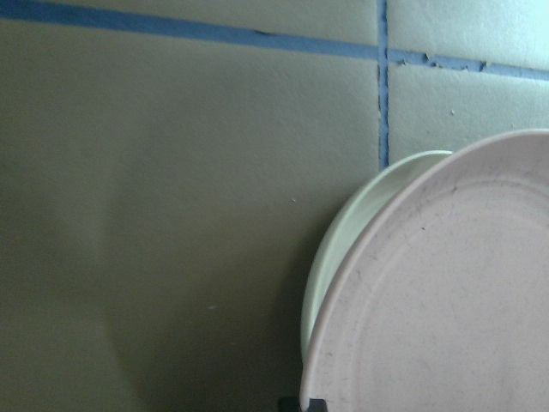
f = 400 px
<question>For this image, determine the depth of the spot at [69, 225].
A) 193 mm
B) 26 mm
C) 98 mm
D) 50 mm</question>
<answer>A)</answer>
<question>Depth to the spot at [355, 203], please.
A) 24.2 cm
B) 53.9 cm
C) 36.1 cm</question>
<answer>A)</answer>
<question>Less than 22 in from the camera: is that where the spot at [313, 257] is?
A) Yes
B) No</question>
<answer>A)</answer>
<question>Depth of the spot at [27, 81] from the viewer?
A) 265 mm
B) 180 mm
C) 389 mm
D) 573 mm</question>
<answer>B)</answer>
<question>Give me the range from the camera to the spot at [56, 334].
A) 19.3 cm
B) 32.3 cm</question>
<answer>A)</answer>
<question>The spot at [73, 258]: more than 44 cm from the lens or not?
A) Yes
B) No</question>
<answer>B)</answer>
